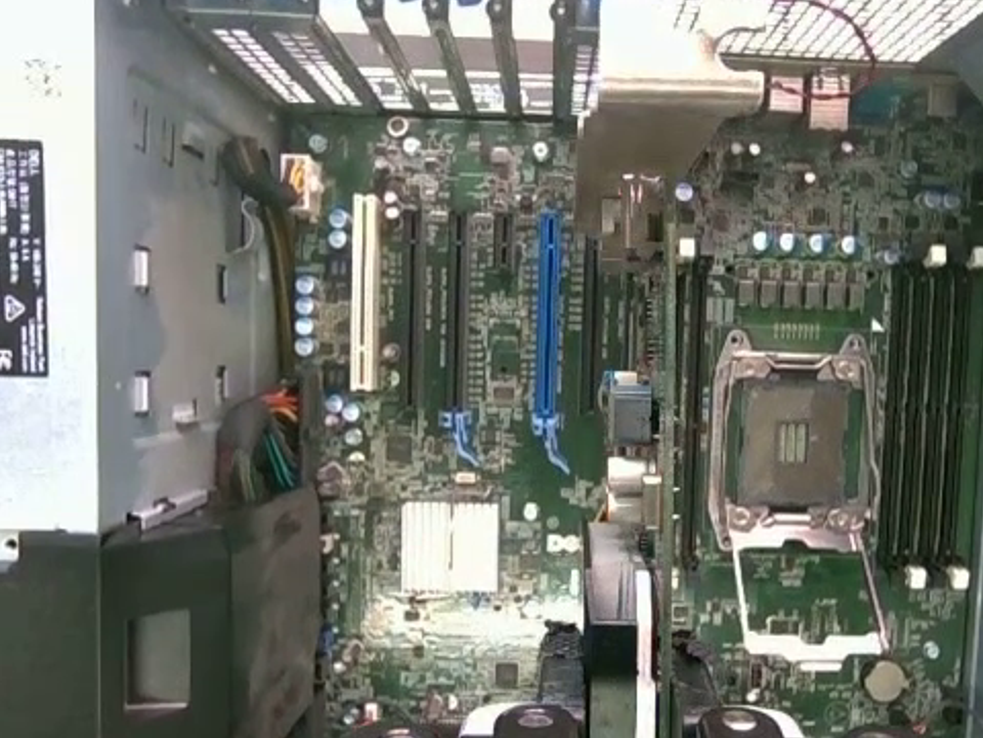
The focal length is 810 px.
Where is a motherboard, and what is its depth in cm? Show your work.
Location: (488, 357)
Opposite edges: (305, 423), (975, 414)
Size in pixels = sqrt((975 - 305)^2 + (423 - 414)^2) = 670 px
Actual size: about 30.9 cm
Distance = focal length * actual size / size in pixels = 810 * 30.9 / 670 = 37.4 cm
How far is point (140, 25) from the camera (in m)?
0.239
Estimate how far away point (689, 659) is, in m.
0.139
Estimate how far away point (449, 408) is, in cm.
36.8
